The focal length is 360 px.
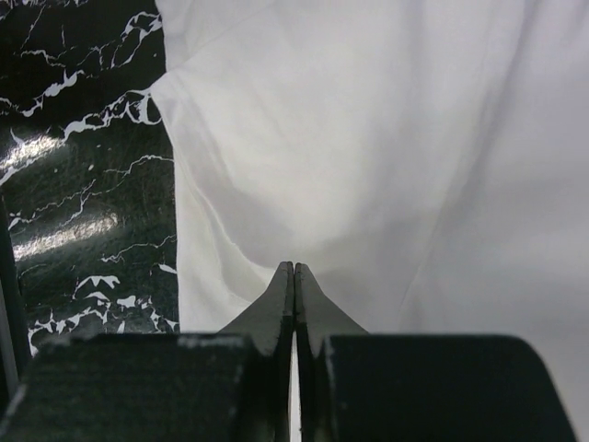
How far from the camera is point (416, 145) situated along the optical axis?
0.174 metres

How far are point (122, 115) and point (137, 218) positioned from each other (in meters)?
0.069

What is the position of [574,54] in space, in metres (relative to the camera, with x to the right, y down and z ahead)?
(0.127, -0.078, 0.163)

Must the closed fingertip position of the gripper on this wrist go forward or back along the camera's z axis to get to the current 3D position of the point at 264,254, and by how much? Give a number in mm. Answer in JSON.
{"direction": "forward", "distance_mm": 45}

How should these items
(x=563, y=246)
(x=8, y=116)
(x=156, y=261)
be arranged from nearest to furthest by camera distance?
1. (x=563, y=246)
2. (x=156, y=261)
3. (x=8, y=116)

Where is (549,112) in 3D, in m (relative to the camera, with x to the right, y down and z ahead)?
(0.117, -0.052, 0.165)

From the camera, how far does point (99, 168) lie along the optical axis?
238 millimetres

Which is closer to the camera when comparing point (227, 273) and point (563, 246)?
point (563, 246)

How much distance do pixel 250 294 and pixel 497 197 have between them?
13.4 cm

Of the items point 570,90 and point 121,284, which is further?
point 121,284

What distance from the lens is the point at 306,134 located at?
188 mm

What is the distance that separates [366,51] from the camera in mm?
181

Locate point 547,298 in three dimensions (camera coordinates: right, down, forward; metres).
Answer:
(0.115, 0.034, 0.164)

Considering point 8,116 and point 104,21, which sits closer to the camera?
point 104,21

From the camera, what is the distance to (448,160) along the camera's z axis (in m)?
0.171

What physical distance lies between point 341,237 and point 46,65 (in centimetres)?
24.3

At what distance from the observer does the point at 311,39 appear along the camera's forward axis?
0.187m

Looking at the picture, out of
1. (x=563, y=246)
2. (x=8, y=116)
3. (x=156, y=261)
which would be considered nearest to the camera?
(x=563, y=246)

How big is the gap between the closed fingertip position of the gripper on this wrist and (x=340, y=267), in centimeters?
3.8

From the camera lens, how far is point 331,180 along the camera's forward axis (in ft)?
0.597

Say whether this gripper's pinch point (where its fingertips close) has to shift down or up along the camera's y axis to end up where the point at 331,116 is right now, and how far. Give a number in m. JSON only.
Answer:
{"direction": "up", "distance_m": 0.075}

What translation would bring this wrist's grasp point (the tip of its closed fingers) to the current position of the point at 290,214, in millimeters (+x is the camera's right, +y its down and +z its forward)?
(-2, -25, 40)

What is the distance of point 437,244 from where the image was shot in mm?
172

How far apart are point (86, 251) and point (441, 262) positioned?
0.222 metres

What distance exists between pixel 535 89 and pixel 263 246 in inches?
5.98

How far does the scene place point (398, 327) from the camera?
17.8cm

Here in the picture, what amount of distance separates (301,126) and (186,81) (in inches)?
2.96
